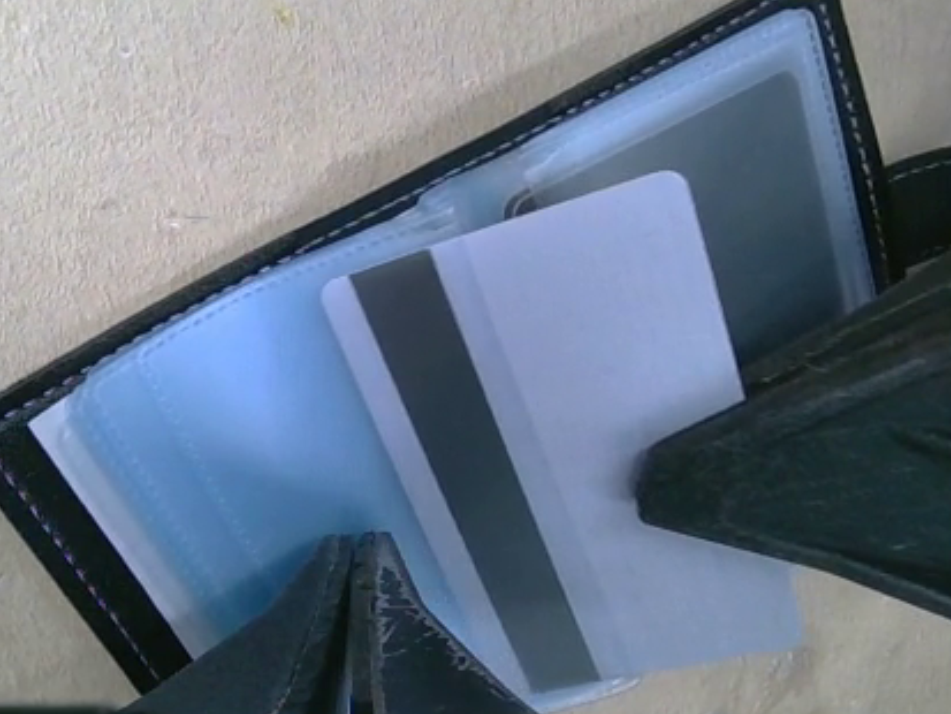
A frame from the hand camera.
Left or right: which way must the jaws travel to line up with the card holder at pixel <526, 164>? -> right
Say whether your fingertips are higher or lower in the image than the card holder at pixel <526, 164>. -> lower
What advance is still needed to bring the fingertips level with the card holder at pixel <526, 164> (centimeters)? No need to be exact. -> 4 cm
